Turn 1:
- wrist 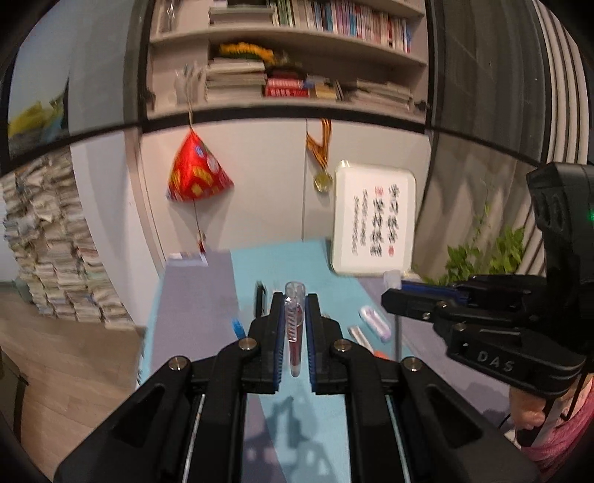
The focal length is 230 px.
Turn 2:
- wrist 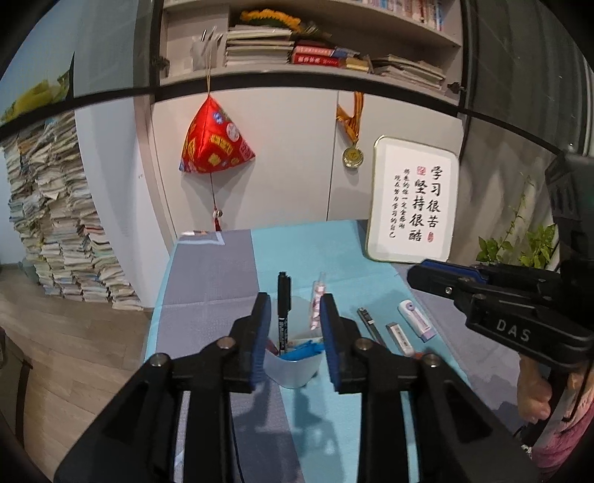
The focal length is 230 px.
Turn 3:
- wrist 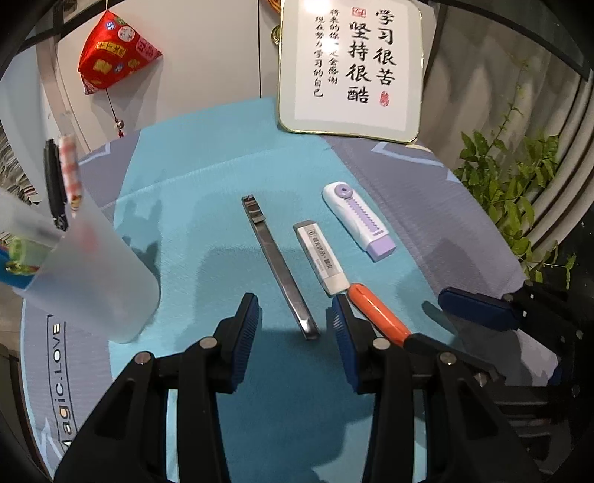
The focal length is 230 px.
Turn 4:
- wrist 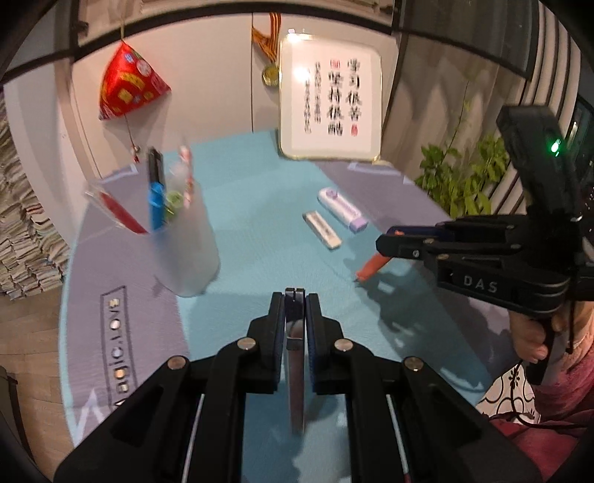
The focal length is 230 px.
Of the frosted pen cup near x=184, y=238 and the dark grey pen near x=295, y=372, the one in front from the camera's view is the dark grey pen.
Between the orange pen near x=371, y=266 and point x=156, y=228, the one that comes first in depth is point x=156, y=228.
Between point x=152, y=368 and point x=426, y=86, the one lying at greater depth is point x=426, y=86.
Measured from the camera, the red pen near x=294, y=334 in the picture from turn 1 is 0.116 m away.
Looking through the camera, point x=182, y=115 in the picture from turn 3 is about 0.303 m away.
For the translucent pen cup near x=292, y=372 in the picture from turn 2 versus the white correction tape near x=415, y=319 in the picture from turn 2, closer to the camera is the translucent pen cup.
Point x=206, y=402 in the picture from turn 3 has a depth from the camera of 0.049 m.
